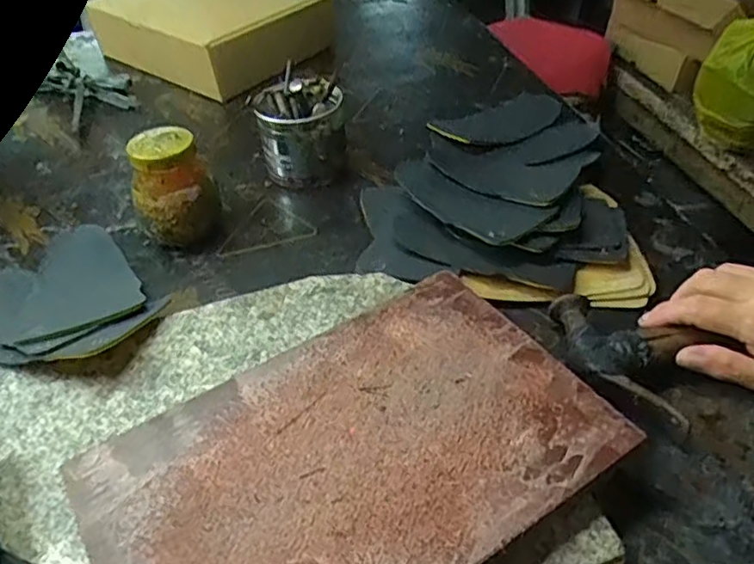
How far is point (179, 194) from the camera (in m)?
0.526
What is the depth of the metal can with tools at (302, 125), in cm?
64.1
